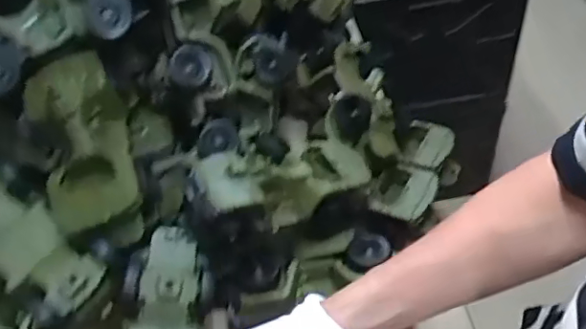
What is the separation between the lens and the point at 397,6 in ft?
3.735

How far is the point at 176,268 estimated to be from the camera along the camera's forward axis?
0.526 meters

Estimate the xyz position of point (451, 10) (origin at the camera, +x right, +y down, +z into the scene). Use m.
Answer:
(0.338, -0.328, 1.180)

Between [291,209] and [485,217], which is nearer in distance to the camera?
[485,217]

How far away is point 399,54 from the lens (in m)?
1.219

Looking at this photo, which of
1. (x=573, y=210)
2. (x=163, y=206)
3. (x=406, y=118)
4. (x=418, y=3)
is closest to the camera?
(x=573, y=210)

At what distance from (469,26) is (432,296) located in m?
0.958

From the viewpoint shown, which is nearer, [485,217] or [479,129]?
[485,217]

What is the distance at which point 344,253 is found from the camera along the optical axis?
568mm

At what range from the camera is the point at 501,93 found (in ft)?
4.339

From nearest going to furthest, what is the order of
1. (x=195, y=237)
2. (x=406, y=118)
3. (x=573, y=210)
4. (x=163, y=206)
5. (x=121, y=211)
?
(x=573, y=210) → (x=121, y=211) → (x=195, y=237) → (x=163, y=206) → (x=406, y=118)

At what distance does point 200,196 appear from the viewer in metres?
0.494

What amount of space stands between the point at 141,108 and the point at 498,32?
2.952 feet

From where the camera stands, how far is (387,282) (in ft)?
1.275

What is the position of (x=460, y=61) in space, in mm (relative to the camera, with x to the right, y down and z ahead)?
(384, -236, 1268)

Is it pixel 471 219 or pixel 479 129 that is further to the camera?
pixel 479 129

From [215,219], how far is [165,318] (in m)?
0.098

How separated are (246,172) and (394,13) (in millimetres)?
753

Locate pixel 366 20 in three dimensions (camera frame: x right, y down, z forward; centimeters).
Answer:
(14.8, -29.1, 112.3)

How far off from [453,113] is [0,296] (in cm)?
111.1

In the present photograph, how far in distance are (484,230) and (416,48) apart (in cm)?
91.6

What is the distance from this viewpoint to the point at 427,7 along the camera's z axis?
1163 millimetres

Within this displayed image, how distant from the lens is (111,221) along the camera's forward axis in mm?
479
